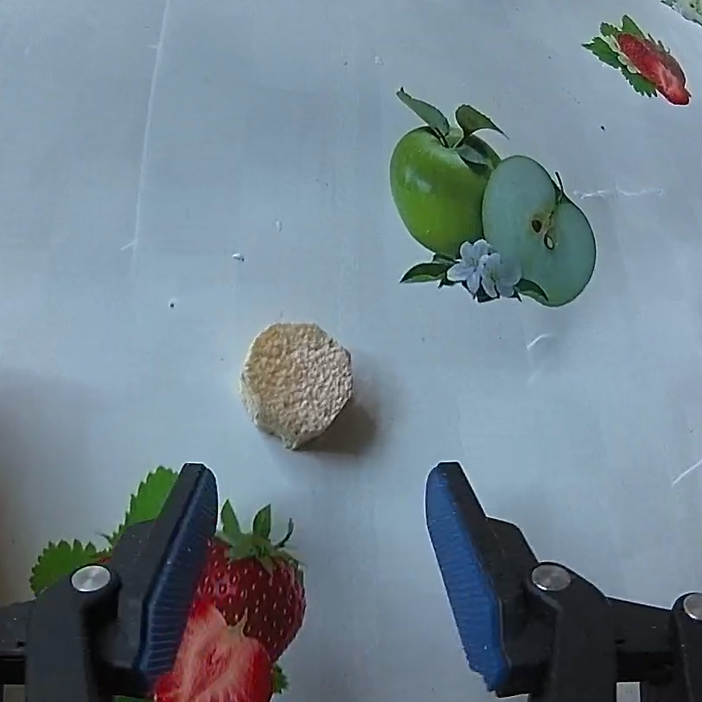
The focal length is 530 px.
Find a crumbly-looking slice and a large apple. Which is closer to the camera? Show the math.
Crumbly-looking slice: pixel (296, 375), depth ≈ 13.7 cm
Large apple: pixel (529, 219), depth ≈ 18.5 cm
Compare the depths: 13.7 < 18.5
Closer to the camera: crumbly-looking slice
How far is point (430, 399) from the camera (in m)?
0.157
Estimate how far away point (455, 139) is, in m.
0.184
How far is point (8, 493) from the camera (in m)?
0.122
